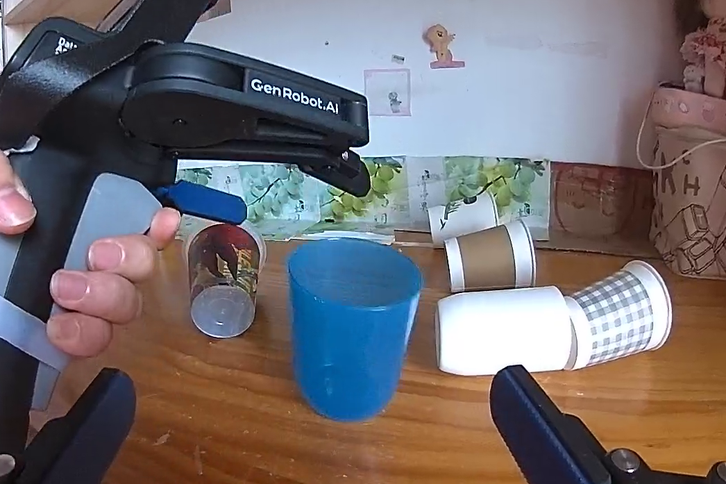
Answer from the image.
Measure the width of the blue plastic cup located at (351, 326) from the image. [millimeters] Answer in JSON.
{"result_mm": 66}
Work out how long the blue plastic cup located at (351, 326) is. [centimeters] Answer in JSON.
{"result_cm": 11.2}
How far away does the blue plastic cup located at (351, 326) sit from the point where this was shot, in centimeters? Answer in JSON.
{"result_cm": 20.7}
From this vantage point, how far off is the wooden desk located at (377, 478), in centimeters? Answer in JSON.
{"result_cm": 20.4}
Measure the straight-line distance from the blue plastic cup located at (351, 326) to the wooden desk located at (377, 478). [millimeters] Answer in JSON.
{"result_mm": 87}
